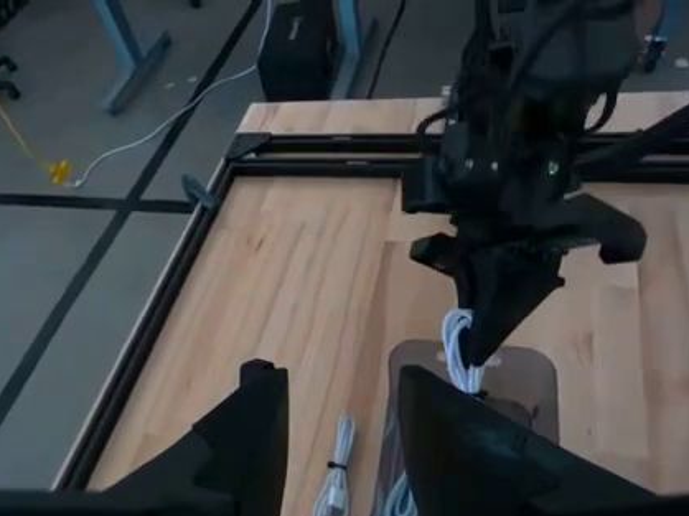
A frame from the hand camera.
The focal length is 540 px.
How deep is the point at (511, 366) relative to the fingertips, in the gripper's pointing direction? Give it in mm. Digits only.
=> 326
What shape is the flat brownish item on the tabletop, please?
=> It looks like a rectangle with rounded corners.
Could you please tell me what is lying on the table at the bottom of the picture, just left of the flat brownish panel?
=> It is a bundled white cable held together with a dark tie.
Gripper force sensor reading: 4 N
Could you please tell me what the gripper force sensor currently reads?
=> It reads 4 N.
What's the lateral misalignment of the point at (511, 366) relative to the jaws? Give it in mm.
=> 172 to the right
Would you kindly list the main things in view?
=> In view are a black robot arm, dark gripper fingers, bundled white cables, a flat brownish panel, a wooden tabletop with a black frame, and a grey floor with dark lines.
